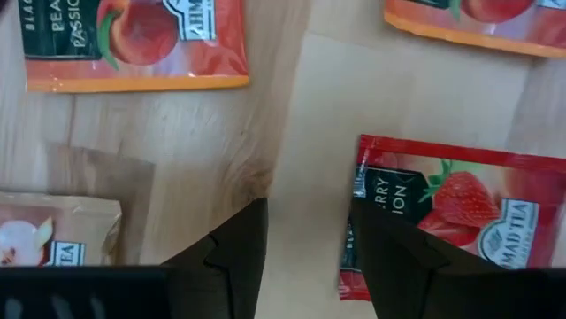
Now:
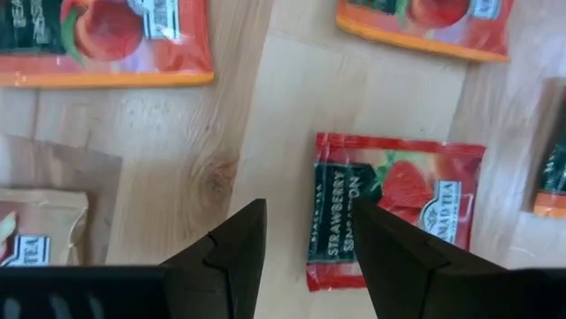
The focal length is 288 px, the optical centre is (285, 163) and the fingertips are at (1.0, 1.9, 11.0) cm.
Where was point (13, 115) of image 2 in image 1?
[51, 121]
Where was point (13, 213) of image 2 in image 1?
[50, 219]
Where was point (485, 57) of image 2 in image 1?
[553, 53]
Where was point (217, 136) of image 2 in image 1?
[251, 143]
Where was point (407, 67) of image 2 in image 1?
[461, 67]
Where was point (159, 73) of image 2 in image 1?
[193, 76]
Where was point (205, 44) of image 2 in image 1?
[241, 46]
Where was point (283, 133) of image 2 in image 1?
[322, 138]
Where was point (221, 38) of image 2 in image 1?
[258, 39]
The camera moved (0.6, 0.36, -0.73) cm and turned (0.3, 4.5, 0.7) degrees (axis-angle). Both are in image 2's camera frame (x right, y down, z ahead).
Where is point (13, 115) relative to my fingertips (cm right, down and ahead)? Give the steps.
Match in image 1: (51, 121)
Lens distortion: small
With the camera's turn undone = (51, 121) rotated by (-0.3, -4.5, -0.7) degrees = (10, 123)
Shift in y = 123 - 115 = 8 px, too small to triangulate
Depth by eye ≈ 10.1 cm
Right of the camera ≈ -9.7 cm
Down from the camera ≈ -1.7 cm
Offset = (right, down, depth) - fingertips = (-9.7, -1.7, 10.1) - (1.0, 1.9, 11.0) = (-10.7, -3.6, -0.9) cm
Between the fingers? no
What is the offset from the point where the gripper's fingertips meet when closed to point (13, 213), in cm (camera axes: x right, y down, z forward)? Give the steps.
Match in image 1: (50, 219)
Lens distortion: small
With the camera's turn undone = (50, 219) rotated by (-0.3, -4.5, -0.7) degrees = (10, 228)
Shift in y = 228 - 213 = 15 px
Pixels from centre = 228 - 163 = 65 px
Depth = (focal length * move down - pixels from centre * move ahead) / shift = (288 * 0.36 - 65 * (-0.73)) / 15 = (103.68 - (-47.45)) / 15 = 151.13 / 15 = 10.1 cm
Right of the camera ≈ -9.7 cm
Down from the camera ≈ 1.8 cm
Offset = (right, down, depth) - fingertips = (-9.7, 1.8, 10.1) - (1.0, 1.9, 11.0) = (-10.7, -0.1, -0.9) cm
Between the fingers? no
